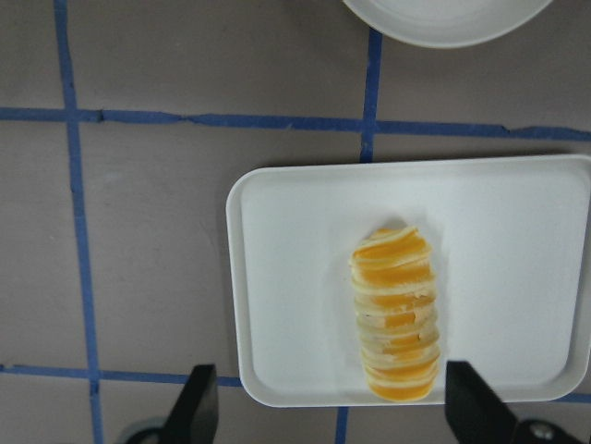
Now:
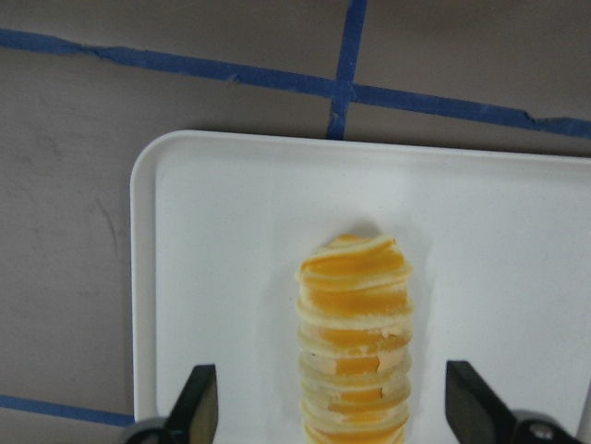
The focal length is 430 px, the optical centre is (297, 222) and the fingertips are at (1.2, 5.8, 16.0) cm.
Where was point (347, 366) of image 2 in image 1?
[393, 321]
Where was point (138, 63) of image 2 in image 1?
[222, 123]
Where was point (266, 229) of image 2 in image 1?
[322, 231]
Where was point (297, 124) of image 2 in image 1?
[338, 153]
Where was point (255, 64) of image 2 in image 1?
[304, 115]
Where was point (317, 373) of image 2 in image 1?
[371, 328]
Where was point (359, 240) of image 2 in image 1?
[392, 232]
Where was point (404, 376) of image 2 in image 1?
[434, 324]
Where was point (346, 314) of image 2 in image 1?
[389, 285]
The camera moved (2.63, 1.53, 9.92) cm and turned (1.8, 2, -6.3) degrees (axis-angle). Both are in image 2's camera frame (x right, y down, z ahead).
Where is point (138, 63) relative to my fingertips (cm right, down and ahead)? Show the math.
In image 1: (222, 123)
Lens distortion: small
Without the rotation = (222, 123) rotated by (-1.8, -2, 6.3) degrees = (218, 128)
Shift in x = 218 - 138 = 80 px
Pixels from centre = 218 - 297 = -79 px
Depth = (focal length * move right - pixels from centre * move ahead) / shift = (430 * 2.63 - (-79) * 9.92) / 80 = (1130.9 - (-783.68)) / 80 = 1914.58 / 80 = 23.9 cm
Right of the camera = (x - centre x) * depth / focal length = (138 - 297) * 23.9 / 430 = -8.8 cm
Down from the camera = (y - centre y) * depth / focal length = (63 - 222) * 23.9 / 430 = -8.8 cm
Offset = (right, down, depth) - fingertips = (-8.8, -8.8, 23.9) - (1.2, 5.8, 16.0) = (-10.0, -14.6, 7.9) cm
Between the fingers? no
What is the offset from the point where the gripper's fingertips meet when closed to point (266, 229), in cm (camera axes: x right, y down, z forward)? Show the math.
In image 1: (322, 231)
Lens distortion: small
Without the rotation = (322, 231) rotated by (-1.8, -2, 6.3) degrees = (305, 246)
Shift in x = 305 - 266 = 39 px
Pixels from centre = 305 - 297 = 8 px
Depth = (focal length * move right - pixels from centre * move ahead) / shift = (430 * 2.63 - 8 * 9.92) / 39 = (1130.9 - 79.36) / 39 = 1051.54 / 39 = 27.0 cm
Right of the camera = (x - centre x) * depth / focal length = (266 - 297) * 27.0 / 430 = -1.9 cm
Down from the camera = (y - centre y) * depth / focal length = (229 - 222) * 27.0 / 430 = 0.4 cm
Offset = (right, down, depth) - fingertips = (-1.9, 0.4, 27.0) - (1.2, 5.8, 16.0) = (-3.1, -5.4, 11.0) cm
Between the fingers? no
